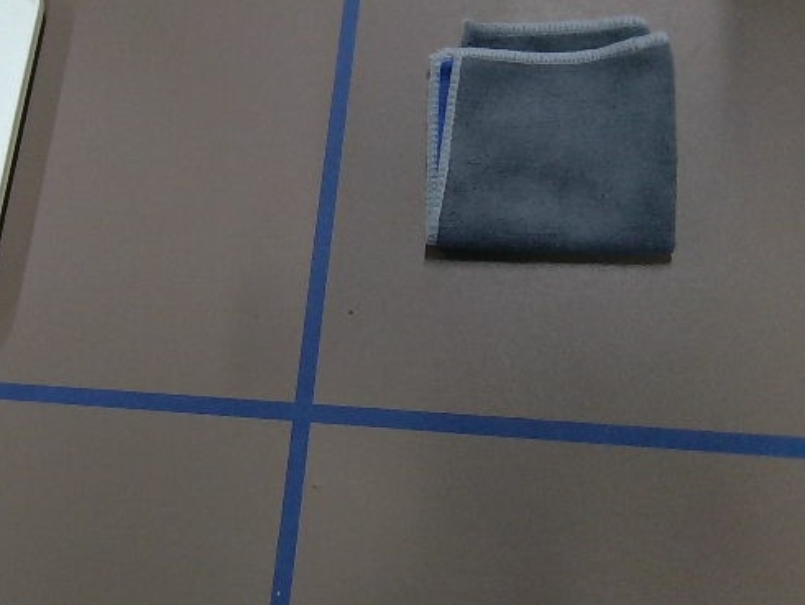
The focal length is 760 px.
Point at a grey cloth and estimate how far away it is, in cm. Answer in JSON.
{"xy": [551, 161], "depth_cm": 40.4}
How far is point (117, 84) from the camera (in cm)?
48.6
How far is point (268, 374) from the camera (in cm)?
41.7
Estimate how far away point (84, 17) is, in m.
0.51
